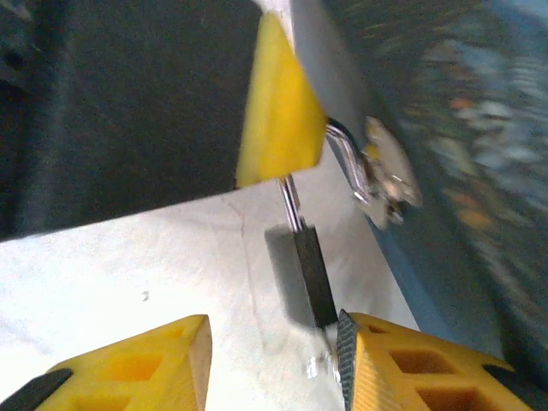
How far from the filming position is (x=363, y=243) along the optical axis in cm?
14.7

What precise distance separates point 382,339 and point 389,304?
2.79 inches

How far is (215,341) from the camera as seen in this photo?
15.0cm

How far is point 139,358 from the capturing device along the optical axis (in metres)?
0.071

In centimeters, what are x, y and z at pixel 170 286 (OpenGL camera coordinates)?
(-4.8, -3.8, -16.1)

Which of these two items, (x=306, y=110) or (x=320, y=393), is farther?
(x=320, y=393)

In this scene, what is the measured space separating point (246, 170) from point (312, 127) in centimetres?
2.7

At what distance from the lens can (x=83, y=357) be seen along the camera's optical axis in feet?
0.224

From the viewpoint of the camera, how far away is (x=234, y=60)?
0.202 feet

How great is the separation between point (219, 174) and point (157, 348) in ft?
0.132

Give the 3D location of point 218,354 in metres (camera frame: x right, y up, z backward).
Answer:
(-0.023, -0.066, -0.148)

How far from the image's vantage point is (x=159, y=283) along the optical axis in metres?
0.162

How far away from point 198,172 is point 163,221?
0.384 ft

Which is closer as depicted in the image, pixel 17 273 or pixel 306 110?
pixel 306 110

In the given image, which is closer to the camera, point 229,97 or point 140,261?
point 229,97

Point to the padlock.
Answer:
(312, 272)

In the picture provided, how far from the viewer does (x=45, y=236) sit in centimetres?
18.3

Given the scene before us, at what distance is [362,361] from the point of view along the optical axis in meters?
0.070
